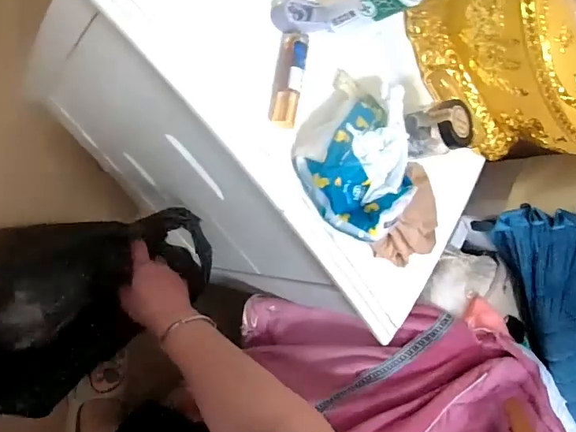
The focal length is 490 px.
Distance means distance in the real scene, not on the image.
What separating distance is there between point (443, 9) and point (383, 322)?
0.340 m

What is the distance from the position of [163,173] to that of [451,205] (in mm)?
348

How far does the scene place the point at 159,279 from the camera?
1.722ft

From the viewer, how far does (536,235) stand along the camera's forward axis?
56.6 centimetres

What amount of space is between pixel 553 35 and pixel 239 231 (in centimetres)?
42.4

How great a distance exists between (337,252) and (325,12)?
21.7 cm

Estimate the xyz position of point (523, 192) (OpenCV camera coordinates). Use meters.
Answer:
(0.339, -0.032, 0.632)

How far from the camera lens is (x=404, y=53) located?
50.7 cm

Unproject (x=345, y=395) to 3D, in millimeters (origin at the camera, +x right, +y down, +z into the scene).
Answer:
(75, 203, 537)

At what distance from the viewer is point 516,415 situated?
547mm

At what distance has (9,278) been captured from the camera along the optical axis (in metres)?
0.472

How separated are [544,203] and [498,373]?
24.8 centimetres

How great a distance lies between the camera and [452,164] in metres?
0.531

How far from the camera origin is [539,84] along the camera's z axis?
431mm

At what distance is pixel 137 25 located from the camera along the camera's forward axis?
33.2 centimetres

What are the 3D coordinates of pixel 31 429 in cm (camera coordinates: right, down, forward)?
(-42.2, 37.6, 69.6)

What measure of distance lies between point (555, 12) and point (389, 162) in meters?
0.262

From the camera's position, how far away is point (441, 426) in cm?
52.6
